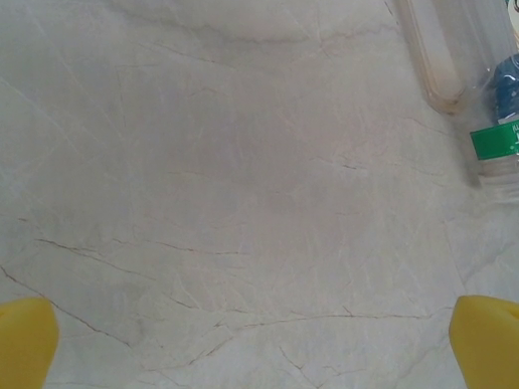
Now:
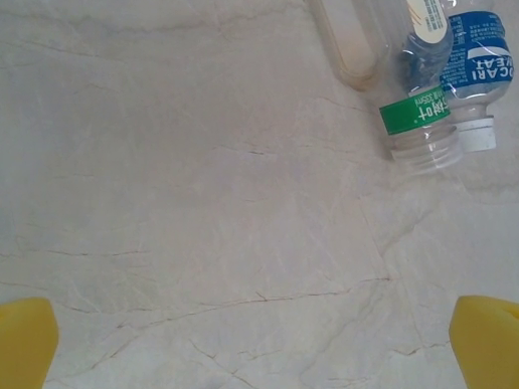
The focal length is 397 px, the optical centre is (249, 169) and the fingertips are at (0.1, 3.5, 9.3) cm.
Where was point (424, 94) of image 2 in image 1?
out of view
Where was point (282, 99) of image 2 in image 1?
[375, 117]
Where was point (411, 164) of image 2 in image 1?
[502, 191]
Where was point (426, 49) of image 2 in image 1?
out of view
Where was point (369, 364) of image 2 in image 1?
out of view
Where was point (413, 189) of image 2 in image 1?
[496, 219]
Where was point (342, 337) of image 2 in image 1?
[423, 364]
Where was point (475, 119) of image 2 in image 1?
out of view
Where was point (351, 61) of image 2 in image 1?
[439, 85]
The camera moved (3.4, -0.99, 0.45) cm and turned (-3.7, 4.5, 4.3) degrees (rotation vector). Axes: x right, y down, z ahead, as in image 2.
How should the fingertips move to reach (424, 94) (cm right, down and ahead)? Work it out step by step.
In image 1: out of view, so can't triangulate
Depth ≈ 22.9 cm
Right of the camera = (x - centre x) · depth / focal length = (424 - 249) · 22.9 / 397 = 10.1 cm
Down from the camera = (y - centre y) · depth / focal length = (94 - 169) · 22.9 / 397 = -4.3 cm
Offset = (right, down, depth) - fingertips = (10.1, -4.3, 22.9) - (0.1, 3.5, 9.3) = (10.0, -7.8, 13.6) cm
If I closed now, would that point be between the fingertips? no
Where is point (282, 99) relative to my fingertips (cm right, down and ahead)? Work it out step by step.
In image 1: (375, 117)
Lens distortion: small
Without the rotation = (375, 117) rotated by (3.7, -4.5, -4.3) degrees = (338, 84)
Disparity in x = 338 - 282 = 56 px
Pixels from centre = 338 - 249 = 89 px
Depth = (focal length · move right - pixels from centre · move ahead) / disparity = (397 · 3.4 - 89 · 0.45) / 56 = (1349.8 - 40.05) / 56 = 1309.75 / 56 = 23.4 cm
Right of the camera = (x - centre x) · depth / focal length = (282 - 249) · 23.4 / 397 = 1.9 cm
Down from the camera = (y - centre y) · depth / focal length = (99 - 169) · 23.4 / 397 = -4.1 cm
Offset = (right, down, depth) - fingertips = (1.9, -4.1, 23.4) - (0.1, 3.5, 9.3) = (1.8, -7.6, 14.1) cm
If I closed now, would that point be between the fingertips? no
